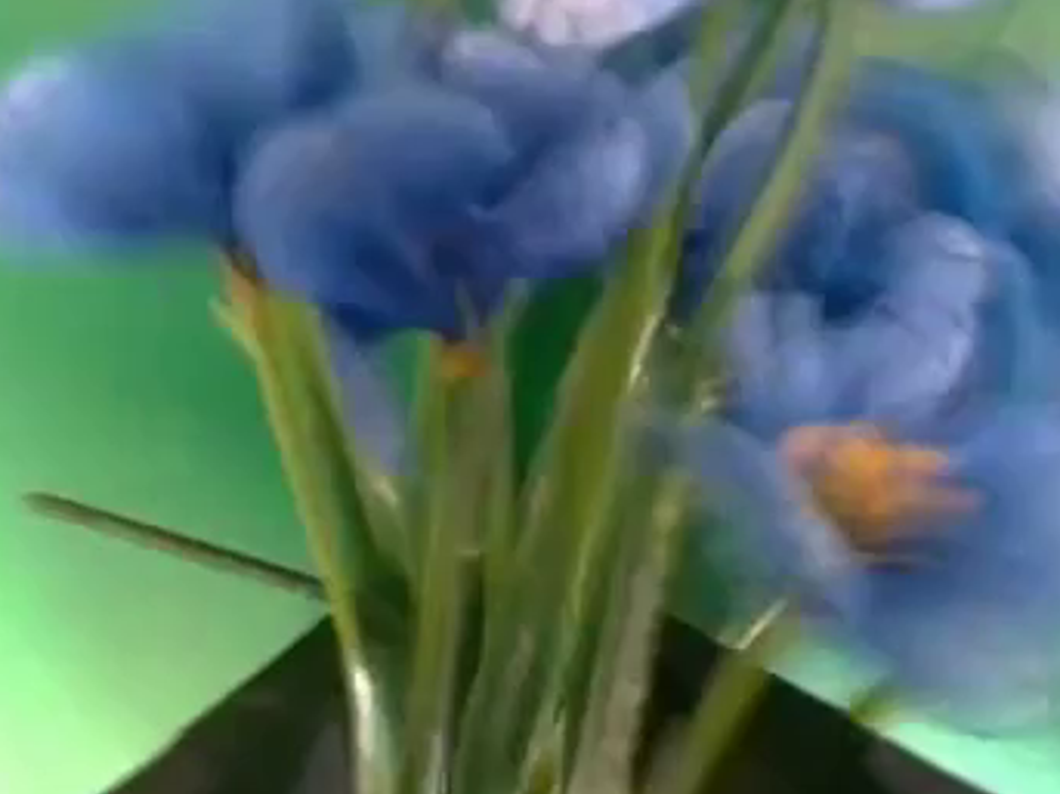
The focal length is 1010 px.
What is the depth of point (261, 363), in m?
0.104
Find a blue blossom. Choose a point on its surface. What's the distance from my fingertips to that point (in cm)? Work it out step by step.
Where the fingertips would meet: at (499, 657), depth ≈ 10.9 cm
Blue blossom: at (78, 159), depth ≈ 9.5 cm
Forward = object depth - fingertip depth = 9.5 - 10.9 = -1.4 cm
Right of the fingertips ≈ -4.1 cm
Down from the fingertips ≈ -5.0 cm
Distance = √(forward² + right² + down²) = √((-1.4)² + (-4.1)² + (-5.0)²) = 6.6 cm
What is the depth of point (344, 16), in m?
0.094
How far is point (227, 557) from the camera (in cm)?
11.7
